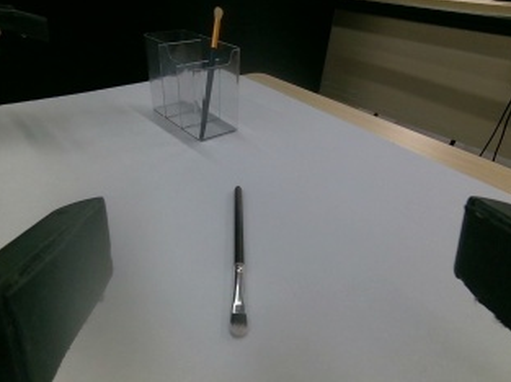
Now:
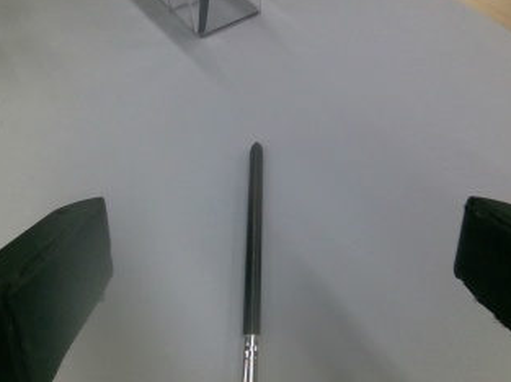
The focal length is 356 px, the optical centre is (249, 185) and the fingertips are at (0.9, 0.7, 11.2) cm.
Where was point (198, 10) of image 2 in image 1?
[199, 127]
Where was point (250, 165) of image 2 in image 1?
[235, 196]
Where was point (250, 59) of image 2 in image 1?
[232, 151]
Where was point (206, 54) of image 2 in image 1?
[204, 149]
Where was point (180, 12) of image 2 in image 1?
[188, 129]
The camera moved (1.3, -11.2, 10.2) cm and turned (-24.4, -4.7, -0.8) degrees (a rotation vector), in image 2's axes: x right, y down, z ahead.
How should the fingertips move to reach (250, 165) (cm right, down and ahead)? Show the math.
Same point in image 1: (235, 196)
Lens distortion: small
Without the rotation = (235, 196) rotated by (24.4, 4.7, 0.8) degrees = (266, 36)
Parallax in y = 36 - 165 = -129 px
Pixels from centre = 36 - 185 = -149 px
Depth = (focal length * move down - pixels from centre * move ahead) / parallax = (356 * (-11.2) - (-149) * 10.2) / (-129) = (-3987.2 - (-1519.8)) / (-129) = -2467.4 / (-129) = 19.1 cm
Right of the camera = (x - centre x) * depth / focal length = (250 - 249) * 19.1 / 356 = 0.1 cm
Down from the camera = (y - centre y) * depth / focal length = (165 - 185) * 19.1 / 356 = -1.1 cm
From the fingertips = (right, down, depth) - fingertips = (0.1, -1.1, 19.1) - (0.9, 0.7, 11.2) = (-0.8, -1.8, 7.9) cm
Is that point where the fingertips would close? no
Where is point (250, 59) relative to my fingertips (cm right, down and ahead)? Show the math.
Same point in image 1: (232, 151)
Lens distortion: small
Without the rotation = (232, 151) rotated by (24.4, 4.7, 0.8) degrees = (263, -19)
Parallax in y = -19 - 59 = -78 px
Pixels from centre = -19 - 185 = -204 px
Depth = (focal length * move down - pixels from centre * move ahead) / parallax = (356 * (-11.2) - (-204) * 10.2) / (-78) = (-3987.2 - (-2080.8)) / (-78) = -1906.4 / (-78) = 24.4 cm
Right of the camera = (x - centre x) * depth / focal length = (250 - 249) * 24.4 / 356 = 0.1 cm
Down from the camera = (y - centre y) * depth / focal length = (59 - 185) * 24.4 / 356 = -8.6 cm
From the fingertips = (right, down, depth) - fingertips = (0.1, -8.6, 24.4) - (0.9, 0.7, 11.2) = (-0.8, -9.3, 13.2) cm
Is that point where the fingertips would close? no
